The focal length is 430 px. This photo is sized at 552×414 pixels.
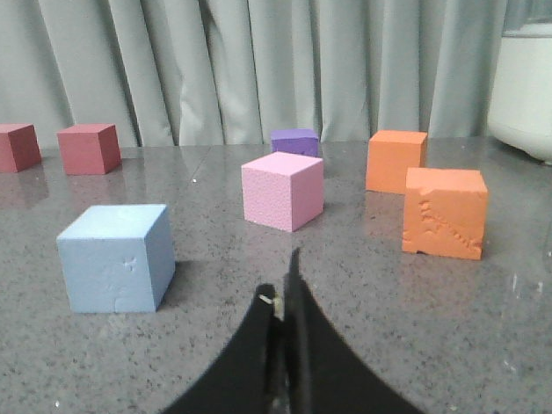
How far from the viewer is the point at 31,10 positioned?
0.701 metres

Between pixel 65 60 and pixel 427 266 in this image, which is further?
pixel 65 60

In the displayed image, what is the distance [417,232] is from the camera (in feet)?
1.215

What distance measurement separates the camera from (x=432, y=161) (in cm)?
63.3

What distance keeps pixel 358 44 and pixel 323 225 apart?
0.394m

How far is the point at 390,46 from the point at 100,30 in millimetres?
468

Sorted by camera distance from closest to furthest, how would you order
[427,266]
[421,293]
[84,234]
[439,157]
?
[84,234], [421,293], [427,266], [439,157]

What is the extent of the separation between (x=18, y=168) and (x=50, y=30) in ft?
0.750

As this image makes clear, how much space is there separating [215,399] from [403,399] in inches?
1.12

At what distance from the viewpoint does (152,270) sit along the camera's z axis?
0.308 meters

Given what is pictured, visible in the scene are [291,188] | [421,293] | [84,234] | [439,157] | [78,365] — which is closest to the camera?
[78,365]

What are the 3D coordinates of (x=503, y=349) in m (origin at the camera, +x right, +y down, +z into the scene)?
(0.136, 0.085, 0.264)

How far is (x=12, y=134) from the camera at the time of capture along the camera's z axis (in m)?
0.631

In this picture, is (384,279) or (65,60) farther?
(65,60)

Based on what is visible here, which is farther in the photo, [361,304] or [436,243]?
[436,243]

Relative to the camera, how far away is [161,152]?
730 millimetres

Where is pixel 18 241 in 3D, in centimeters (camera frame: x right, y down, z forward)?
(-25.1, 3.3, 42.6)

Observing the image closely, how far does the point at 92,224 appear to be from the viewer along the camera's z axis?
0.311m

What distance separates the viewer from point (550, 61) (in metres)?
0.537

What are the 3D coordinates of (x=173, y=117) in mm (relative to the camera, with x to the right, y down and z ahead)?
(-183, -160, 770)

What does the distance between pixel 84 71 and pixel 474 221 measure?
64.3cm

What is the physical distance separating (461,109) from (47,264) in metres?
0.666

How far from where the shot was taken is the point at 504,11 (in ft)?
2.213
